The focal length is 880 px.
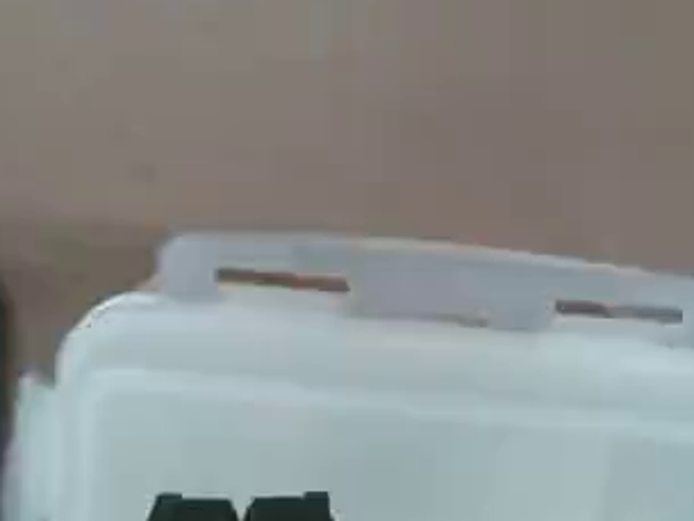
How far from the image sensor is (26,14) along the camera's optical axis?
0.34 meters

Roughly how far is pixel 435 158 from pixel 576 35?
73 mm

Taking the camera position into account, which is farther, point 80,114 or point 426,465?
point 426,465

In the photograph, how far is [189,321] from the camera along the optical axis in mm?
248

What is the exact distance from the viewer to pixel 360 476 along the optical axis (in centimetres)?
37.2

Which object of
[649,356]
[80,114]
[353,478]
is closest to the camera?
[649,356]

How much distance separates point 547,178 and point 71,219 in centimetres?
19.4

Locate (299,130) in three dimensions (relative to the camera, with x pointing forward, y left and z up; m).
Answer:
(0.353, 0.020, 0.052)

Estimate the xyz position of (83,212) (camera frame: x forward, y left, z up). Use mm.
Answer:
(352, 107, 19)

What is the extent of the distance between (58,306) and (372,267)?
130 mm

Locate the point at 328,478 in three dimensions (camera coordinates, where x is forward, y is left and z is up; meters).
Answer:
(0.371, 0.008, -0.092)

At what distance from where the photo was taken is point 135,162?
0.35 metres

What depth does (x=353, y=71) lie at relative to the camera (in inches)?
13.80

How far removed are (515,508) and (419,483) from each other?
0.142 feet

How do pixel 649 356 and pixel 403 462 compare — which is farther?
pixel 403 462

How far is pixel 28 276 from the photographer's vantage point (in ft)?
1.16

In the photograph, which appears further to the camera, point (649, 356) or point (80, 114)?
point (80, 114)

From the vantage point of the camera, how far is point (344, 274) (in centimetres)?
36.2

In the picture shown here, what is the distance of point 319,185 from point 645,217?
0.442 ft

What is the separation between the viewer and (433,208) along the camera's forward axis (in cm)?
36.2

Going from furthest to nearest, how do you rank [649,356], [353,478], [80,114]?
1. [353,478]
2. [80,114]
3. [649,356]

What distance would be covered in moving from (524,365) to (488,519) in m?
0.15

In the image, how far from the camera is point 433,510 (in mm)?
378
